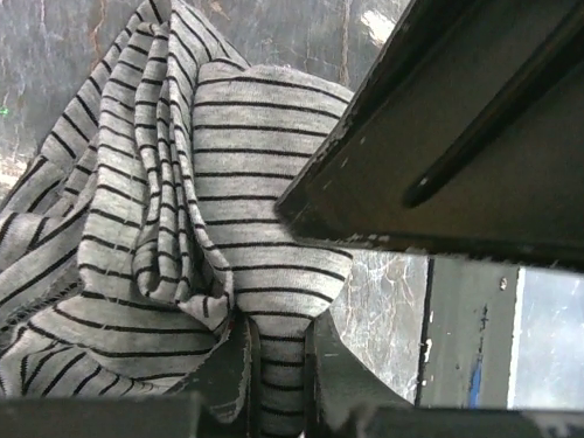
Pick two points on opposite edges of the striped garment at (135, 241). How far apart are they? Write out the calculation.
True size ≈ 8.0 cm
Opposite edges: (19, 180), (304, 330)
Apparent size = √((304 − 19)² + (330 − 180)²) = 322 px
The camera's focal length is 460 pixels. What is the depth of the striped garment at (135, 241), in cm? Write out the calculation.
Depth = focal length × true size ÷ apparent size = 460 × 8.0 ÷ 322 = 11.4 cm
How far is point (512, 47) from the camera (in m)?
0.07
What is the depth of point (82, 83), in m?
0.12
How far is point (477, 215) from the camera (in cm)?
8.3
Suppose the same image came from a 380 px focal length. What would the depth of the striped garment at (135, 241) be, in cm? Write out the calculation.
Depth = focal length × true size ÷ apparent size = 380 × 8.0 ÷ 322 = 9.4 cm
